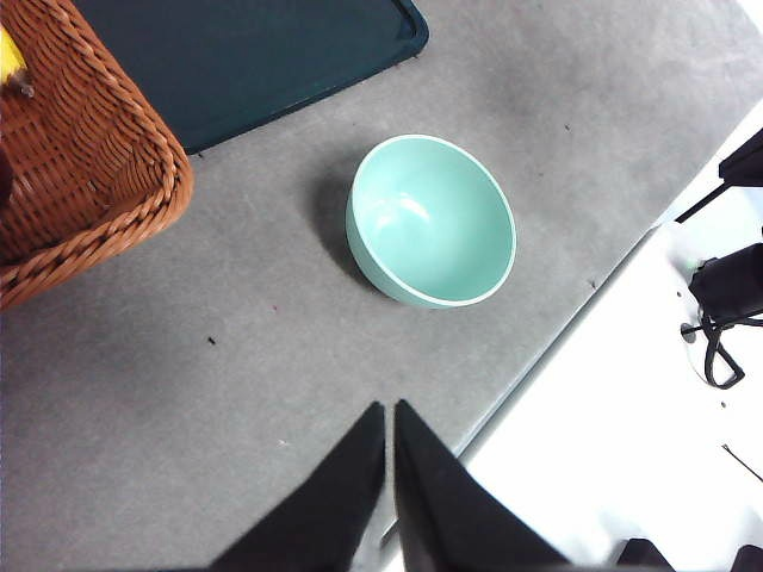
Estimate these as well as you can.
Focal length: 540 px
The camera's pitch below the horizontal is 58 deg.
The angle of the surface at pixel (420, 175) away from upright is 22 deg.
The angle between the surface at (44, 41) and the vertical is 27 deg.
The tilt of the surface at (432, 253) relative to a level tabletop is 21 deg.
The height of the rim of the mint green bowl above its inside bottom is 2.0 inches.
